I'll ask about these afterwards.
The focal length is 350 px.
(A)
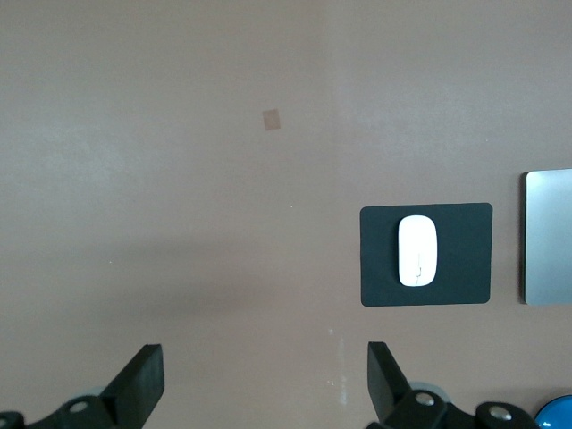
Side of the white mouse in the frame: right.
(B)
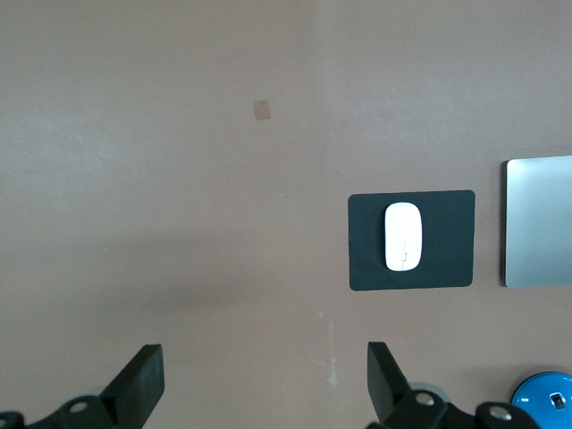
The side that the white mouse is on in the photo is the right.
